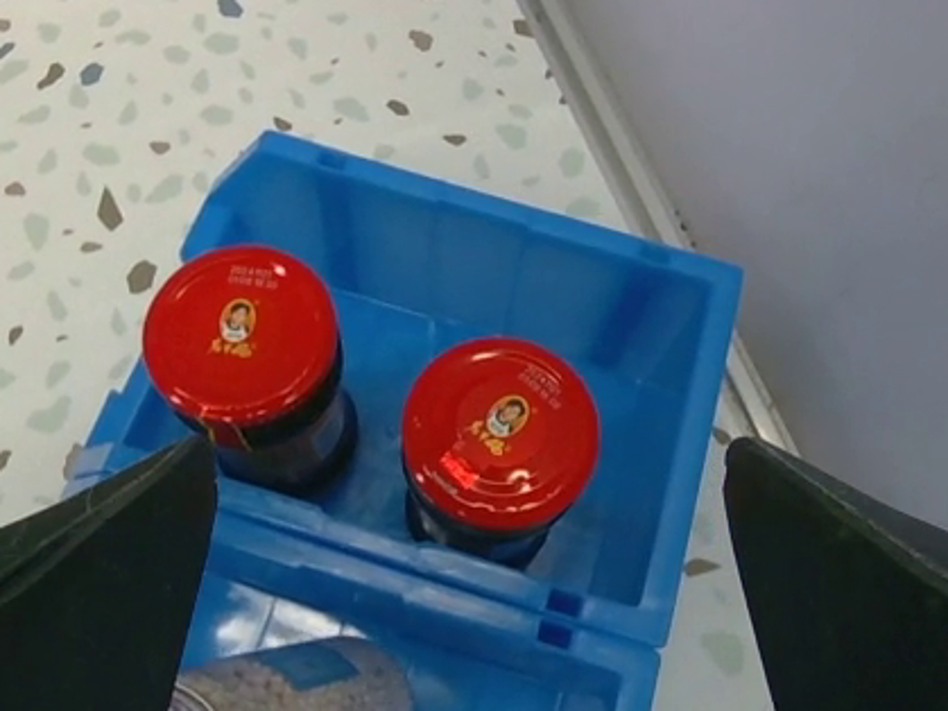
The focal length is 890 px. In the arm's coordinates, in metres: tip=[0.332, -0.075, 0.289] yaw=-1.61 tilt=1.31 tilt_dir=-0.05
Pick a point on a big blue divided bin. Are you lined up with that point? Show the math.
Big blue divided bin: at (428, 266)
Where the gripper would land, going straight down: (453, 613)
Gap right in the picture ~ -0.011 m
Gap up in the picture ~ 0.161 m
Picture right, in the arm's axes = (cos(yaw), sin(yaw)) = (cos(-1.61), sin(-1.61)) = (-0.039, -0.999)
Picture up, in the arm's axes = (-sin(yaw), cos(yaw)) = (0.999, -0.039)
Move = gap right * picture right + gap up * picture up = -0.011 * (-0.039, -0.999) + 0.161 * (0.999, -0.039) = (0.161, 0.005) m
New position = tip + move = (0.332, -0.075) + (0.161, 0.005) = (0.493, -0.070) m
Length of the move = sqrt(0.161**2 + 0.005**2) = 0.161 m
Lined up (within 0.02 m)? 0.161 >= 0.02, so no
